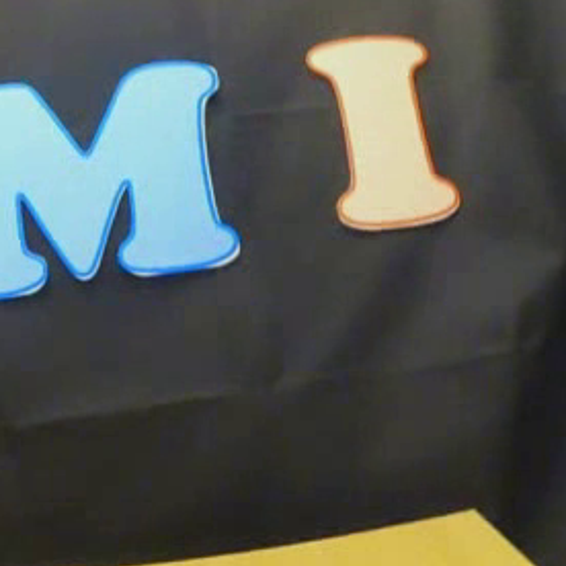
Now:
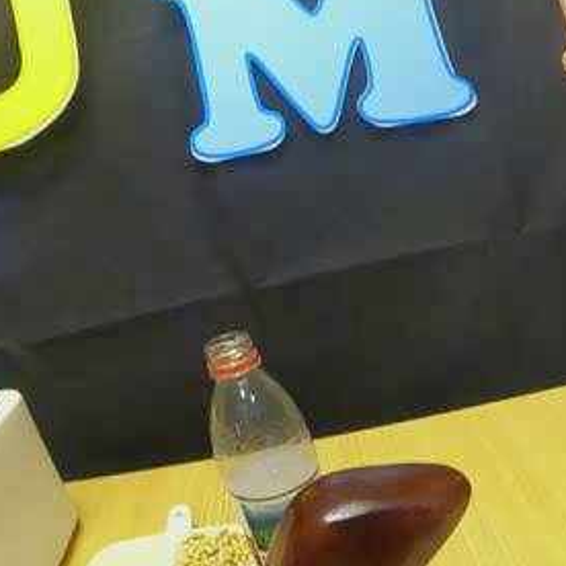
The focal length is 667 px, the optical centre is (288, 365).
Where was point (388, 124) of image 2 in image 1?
[147, 273]
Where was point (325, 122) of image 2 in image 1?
[85, 268]
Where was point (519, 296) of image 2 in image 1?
[261, 447]
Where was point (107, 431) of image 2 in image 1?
out of view
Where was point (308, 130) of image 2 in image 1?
[69, 276]
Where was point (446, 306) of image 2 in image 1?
[184, 454]
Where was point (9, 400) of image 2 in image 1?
out of view
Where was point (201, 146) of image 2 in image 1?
out of view
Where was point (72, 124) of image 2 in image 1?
out of view
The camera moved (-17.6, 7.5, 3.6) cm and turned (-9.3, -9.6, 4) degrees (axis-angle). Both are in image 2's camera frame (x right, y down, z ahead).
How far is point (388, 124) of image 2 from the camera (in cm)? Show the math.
Match in image 1: (147, 273)
Lens distortion: too large to triangulate
Depth ≈ 72.9 cm
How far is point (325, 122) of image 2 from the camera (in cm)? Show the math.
Match in image 1: (85, 268)
Lens distortion: too large to triangulate
Depth ≈ 73.0 cm
